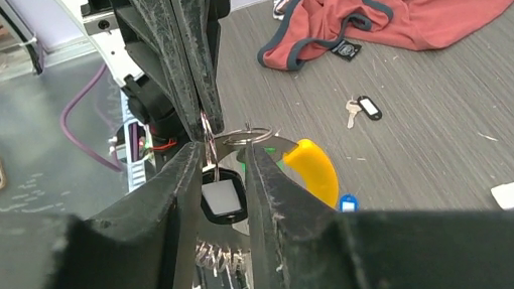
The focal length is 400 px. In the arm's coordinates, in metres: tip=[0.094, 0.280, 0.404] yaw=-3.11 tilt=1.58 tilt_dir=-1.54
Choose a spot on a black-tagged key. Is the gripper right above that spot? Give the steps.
Black-tagged key: at (230, 189)
Spot straight below the gripper: (230, 174)
Error right in the picture ≈ 0.000 m
Error up in the picture ≈ -0.006 m
Picture right, in the arm's axes = (cos(yaw), sin(yaw)) = (cos(-3.11), sin(-3.11)) = (-1.000, -0.032)
Picture up, in the arm's axes = (-sin(yaw), cos(yaw)) = (0.032, -1.000)
Move = error right * picture right + error up * picture up = 0.000 * (-1.000, -0.032) + (-0.006) * (0.032, -1.000) = (0.000, 0.006) m
New position = tip + move = (0.094, 0.280) + (0.000, 0.006) = (0.094, 0.286) m
Length of the move = sqrt(0.000^2 + 0.006^2) = 0.006 m
Lined up (within 0.02 m)? 0.006 < 0.02, so yes
